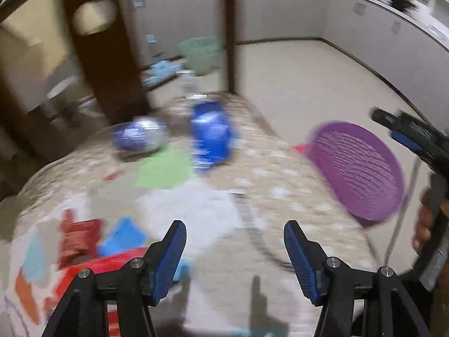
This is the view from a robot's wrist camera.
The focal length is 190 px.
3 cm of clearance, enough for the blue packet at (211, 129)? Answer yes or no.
no
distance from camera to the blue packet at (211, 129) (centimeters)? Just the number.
25.7
